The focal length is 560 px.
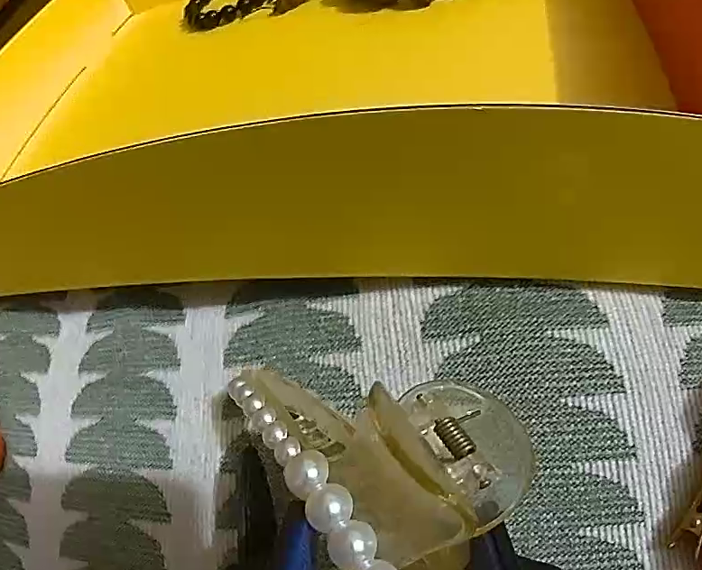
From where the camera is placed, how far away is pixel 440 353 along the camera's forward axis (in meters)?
0.14

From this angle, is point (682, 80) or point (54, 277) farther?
point (54, 277)

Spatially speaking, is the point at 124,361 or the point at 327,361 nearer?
the point at 327,361

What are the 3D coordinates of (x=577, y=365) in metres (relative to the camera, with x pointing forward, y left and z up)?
(0.131, -0.057, -0.019)

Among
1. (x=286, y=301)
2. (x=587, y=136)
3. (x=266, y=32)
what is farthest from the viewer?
(x=266, y=32)

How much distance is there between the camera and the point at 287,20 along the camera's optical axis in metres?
0.27

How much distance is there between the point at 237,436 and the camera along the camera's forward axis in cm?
15.6

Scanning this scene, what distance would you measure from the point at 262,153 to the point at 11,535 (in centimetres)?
16.0

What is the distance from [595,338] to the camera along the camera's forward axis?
0.13 metres

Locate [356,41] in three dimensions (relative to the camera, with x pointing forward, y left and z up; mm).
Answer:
(233, -1, 109)

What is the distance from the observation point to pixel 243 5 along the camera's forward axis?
282mm

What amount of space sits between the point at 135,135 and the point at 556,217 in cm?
19.6

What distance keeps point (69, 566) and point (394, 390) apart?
4.82 inches

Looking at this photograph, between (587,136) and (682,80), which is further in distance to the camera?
(682,80)

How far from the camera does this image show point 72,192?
0.14 meters

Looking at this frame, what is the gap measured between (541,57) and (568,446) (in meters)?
0.15

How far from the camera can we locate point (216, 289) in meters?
0.19

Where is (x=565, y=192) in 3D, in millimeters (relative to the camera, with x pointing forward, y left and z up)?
(115, -46, 21)

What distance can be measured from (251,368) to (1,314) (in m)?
0.14

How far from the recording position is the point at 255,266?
6.32 inches

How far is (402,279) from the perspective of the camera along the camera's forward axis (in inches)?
6.23

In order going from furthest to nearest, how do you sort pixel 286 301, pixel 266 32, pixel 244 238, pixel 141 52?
pixel 141 52 → pixel 266 32 → pixel 286 301 → pixel 244 238

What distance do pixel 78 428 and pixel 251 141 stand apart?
4.79 inches
